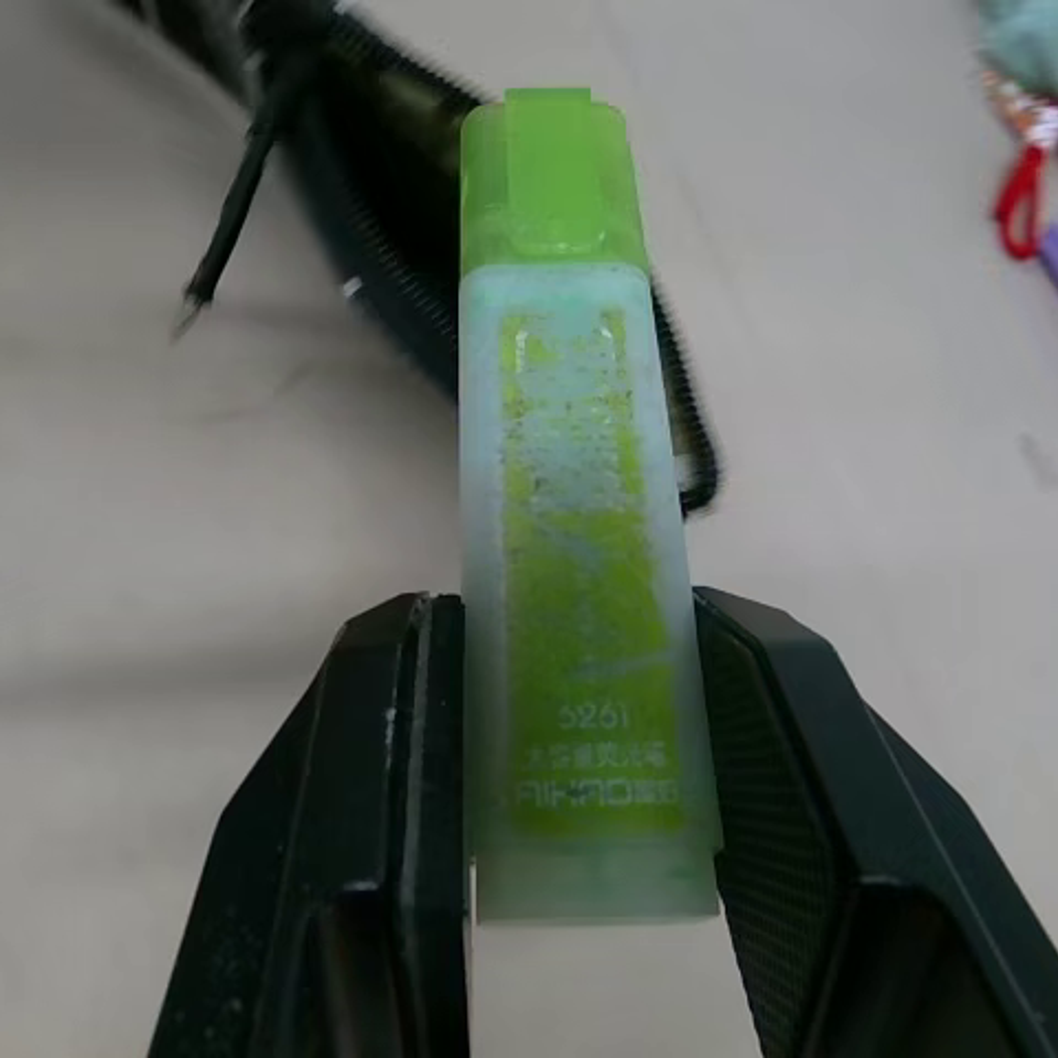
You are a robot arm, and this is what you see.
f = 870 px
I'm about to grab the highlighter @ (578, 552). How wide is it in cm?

roughly 2.4 cm

